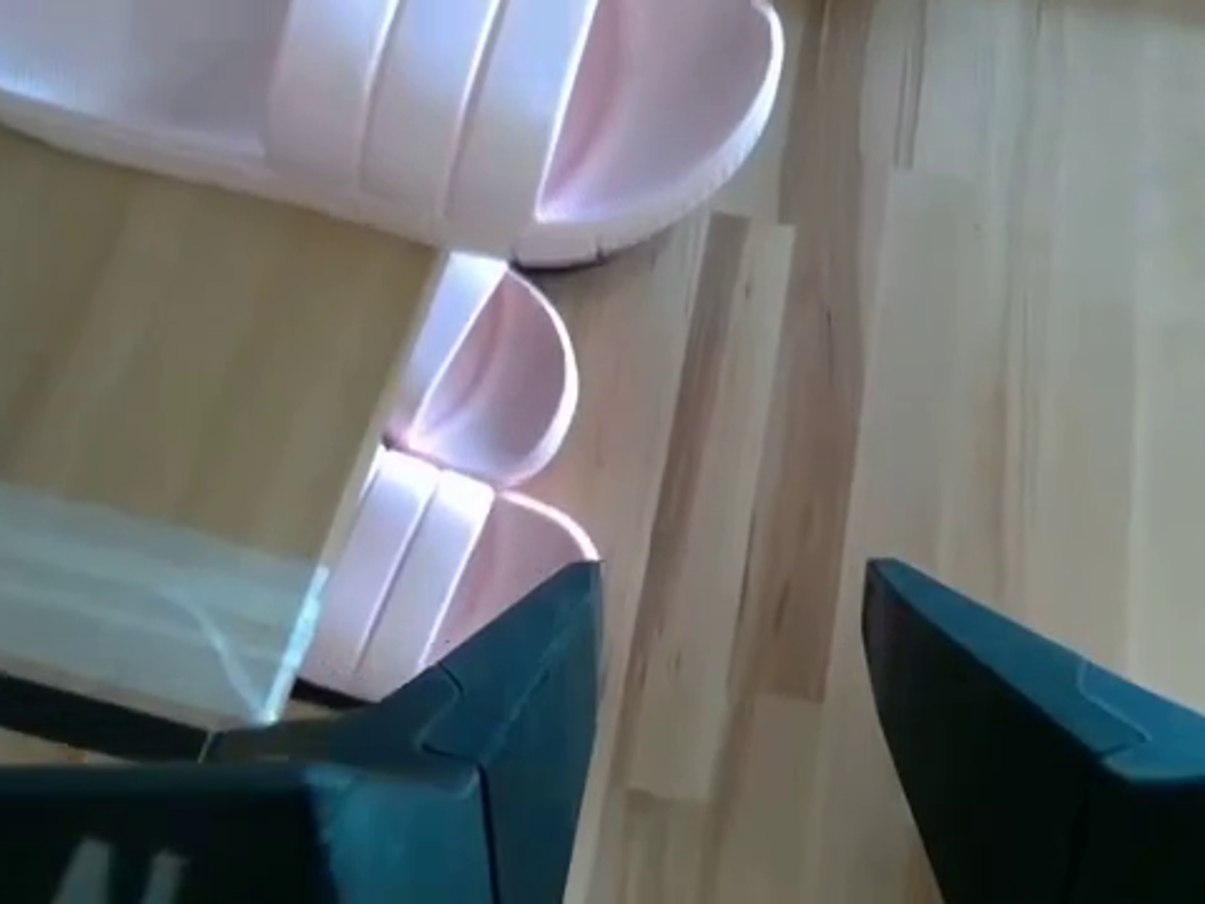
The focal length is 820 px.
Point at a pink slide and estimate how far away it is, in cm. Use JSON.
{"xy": [518, 129], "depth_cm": 20.4}
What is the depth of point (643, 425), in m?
0.390
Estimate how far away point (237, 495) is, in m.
0.221
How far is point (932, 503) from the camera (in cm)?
38.5
